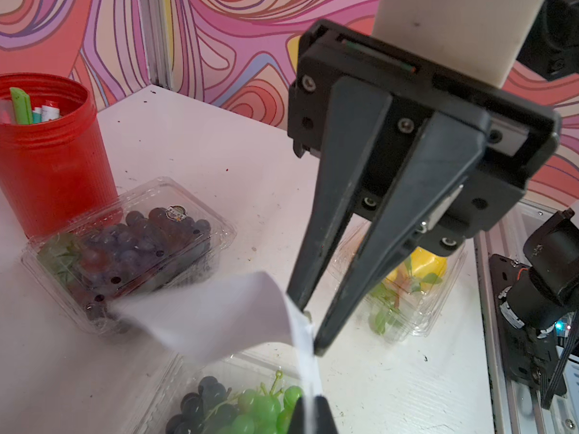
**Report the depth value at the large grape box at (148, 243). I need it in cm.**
about 33.4 centimetres

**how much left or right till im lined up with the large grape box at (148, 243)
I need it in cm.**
left 16.6 centimetres

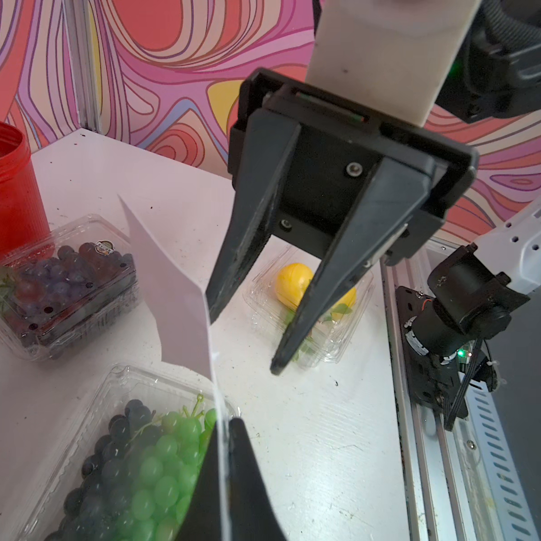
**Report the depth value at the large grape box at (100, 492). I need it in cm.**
about 22.8 centimetres

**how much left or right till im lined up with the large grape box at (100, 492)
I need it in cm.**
left 9.6 centimetres

